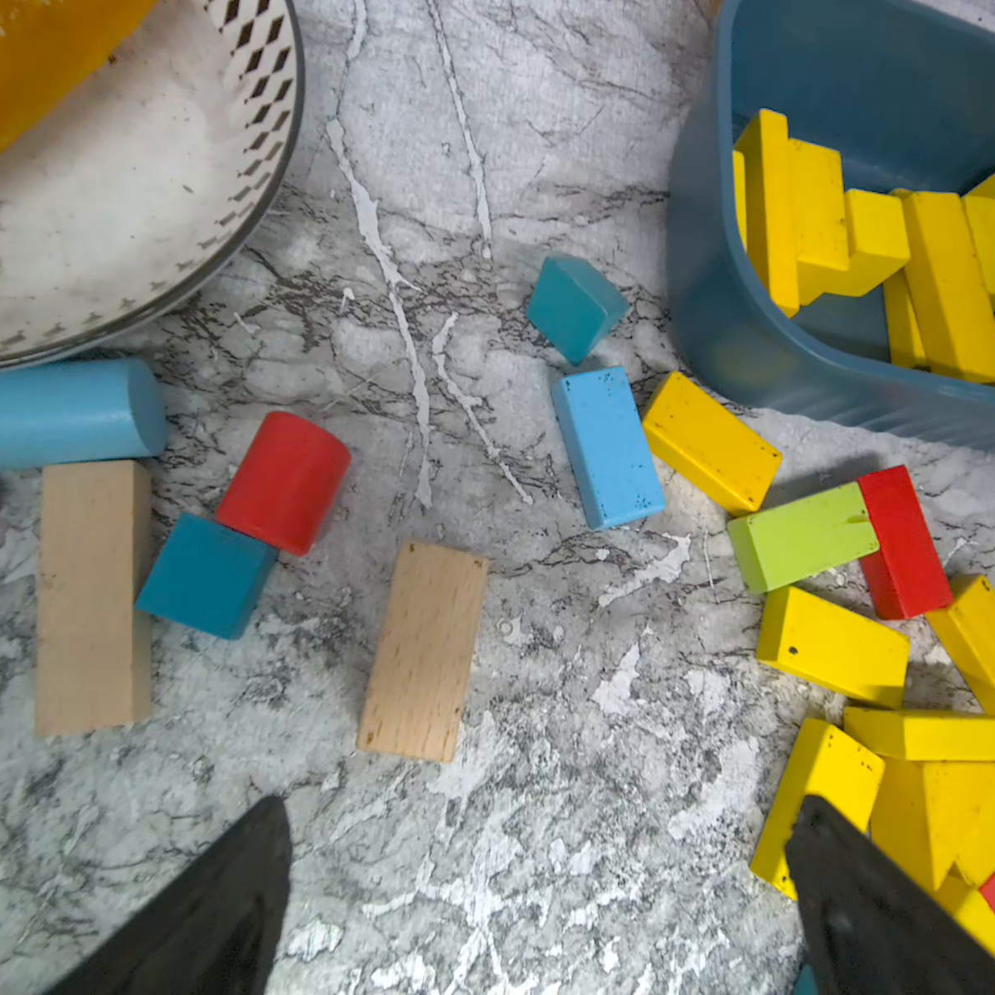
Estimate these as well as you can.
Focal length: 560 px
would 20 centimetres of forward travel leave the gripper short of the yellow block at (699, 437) no
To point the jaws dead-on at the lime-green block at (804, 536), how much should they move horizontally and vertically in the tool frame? right by 11.1 centimetres / down by 2.4 centimetres
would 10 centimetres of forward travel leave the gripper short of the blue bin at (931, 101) yes
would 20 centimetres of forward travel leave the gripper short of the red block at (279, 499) no
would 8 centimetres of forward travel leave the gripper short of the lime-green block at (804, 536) yes
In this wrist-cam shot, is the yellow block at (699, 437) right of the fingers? yes
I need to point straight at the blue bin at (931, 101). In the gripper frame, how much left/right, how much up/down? right by 18.7 centimetres / up by 12.9 centimetres
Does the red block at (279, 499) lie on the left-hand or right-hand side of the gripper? left
